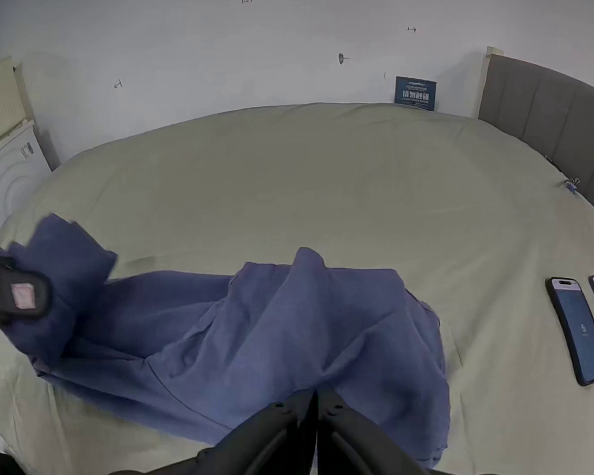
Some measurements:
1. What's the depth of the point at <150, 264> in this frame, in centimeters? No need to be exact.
It's 29 cm away.
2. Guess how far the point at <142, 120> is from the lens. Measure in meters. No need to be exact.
0.99 m.
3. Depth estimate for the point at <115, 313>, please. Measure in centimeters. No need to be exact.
It's about 21 cm away.
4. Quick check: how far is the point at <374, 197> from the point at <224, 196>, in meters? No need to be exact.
It's about 0.23 m.
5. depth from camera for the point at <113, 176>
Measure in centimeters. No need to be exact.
Looks like 57 cm.
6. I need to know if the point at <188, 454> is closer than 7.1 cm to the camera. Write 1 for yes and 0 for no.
0
